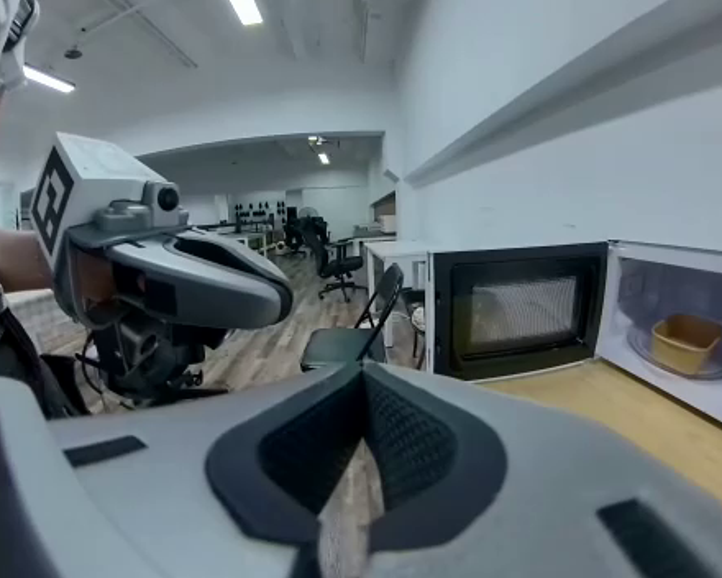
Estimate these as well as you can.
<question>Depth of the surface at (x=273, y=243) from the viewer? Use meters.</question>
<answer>4.52 m</answer>
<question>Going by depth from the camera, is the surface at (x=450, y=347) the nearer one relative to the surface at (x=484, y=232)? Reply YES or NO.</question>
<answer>YES</answer>
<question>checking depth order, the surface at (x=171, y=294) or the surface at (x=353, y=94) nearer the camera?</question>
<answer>The surface at (x=171, y=294)</answer>
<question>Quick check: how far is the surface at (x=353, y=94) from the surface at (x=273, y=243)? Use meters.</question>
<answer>3.00 m</answer>
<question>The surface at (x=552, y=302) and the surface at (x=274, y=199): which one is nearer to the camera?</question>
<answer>The surface at (x=552, y=302)</answer>
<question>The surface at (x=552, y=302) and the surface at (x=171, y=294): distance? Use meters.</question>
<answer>0.54 m</answer>
